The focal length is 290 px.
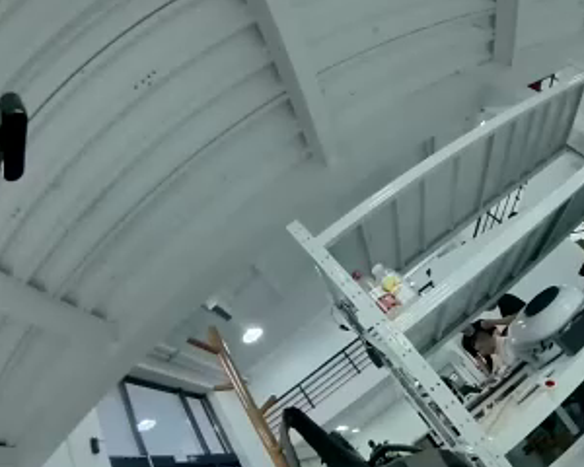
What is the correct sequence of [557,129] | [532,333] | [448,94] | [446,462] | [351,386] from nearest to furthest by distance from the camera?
[446,462]
[532,333]
[557,129]
[448,94]
[351,386]

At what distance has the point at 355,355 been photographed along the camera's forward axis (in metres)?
6.295

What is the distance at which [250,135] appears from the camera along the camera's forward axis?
188.8 cm

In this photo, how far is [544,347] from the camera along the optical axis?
877mm

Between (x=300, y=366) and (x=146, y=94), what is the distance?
20.928ft

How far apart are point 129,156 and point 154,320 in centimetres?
109.9

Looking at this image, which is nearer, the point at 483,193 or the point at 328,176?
the point at 483,193

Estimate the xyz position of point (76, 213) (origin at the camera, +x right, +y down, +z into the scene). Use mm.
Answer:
(-1169, -188, 1524)

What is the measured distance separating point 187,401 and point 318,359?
312.8 cm

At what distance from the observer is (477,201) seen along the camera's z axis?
1.542 m

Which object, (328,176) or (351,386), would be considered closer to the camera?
(328,176)

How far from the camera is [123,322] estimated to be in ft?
6.589

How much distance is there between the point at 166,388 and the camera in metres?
5.047

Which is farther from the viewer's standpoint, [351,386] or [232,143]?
[351,386]

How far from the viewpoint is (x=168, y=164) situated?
1711 millimetres

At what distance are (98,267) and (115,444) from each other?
3133 mm

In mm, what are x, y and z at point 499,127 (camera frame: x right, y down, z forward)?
(868, -529, 1171)

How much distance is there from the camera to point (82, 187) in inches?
58.66

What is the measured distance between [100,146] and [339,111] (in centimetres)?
146.4

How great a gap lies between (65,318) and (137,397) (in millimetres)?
3555

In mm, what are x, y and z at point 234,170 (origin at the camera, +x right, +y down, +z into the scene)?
(-359, -406, 1958)

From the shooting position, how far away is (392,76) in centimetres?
213.5

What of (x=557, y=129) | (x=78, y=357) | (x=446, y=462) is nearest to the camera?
(x=446, y=462)
